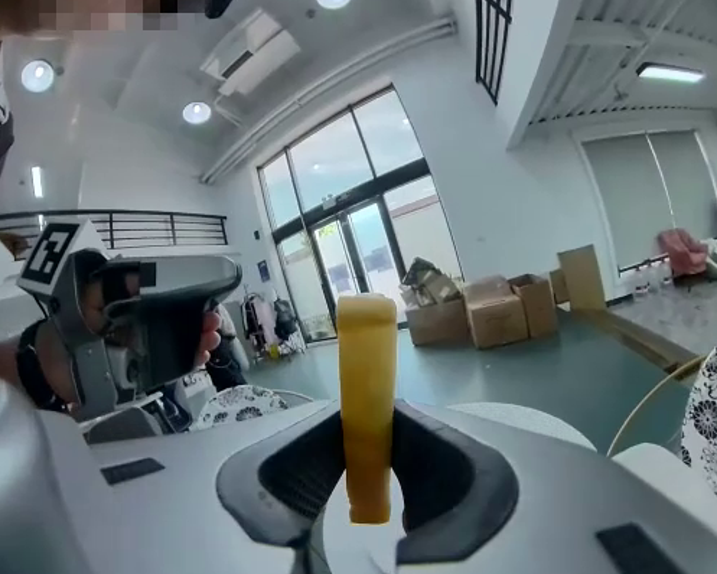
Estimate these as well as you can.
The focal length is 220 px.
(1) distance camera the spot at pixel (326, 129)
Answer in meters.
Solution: about 3.797 m
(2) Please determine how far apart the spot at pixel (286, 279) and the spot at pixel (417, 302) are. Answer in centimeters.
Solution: about 296.7 cm
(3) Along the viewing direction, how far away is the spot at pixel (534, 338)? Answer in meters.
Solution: about 1.819 m
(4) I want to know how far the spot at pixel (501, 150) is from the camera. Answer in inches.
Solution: about 98.0 in
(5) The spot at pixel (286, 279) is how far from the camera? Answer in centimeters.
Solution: about 459.3 cm
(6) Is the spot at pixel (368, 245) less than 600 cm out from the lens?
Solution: yep
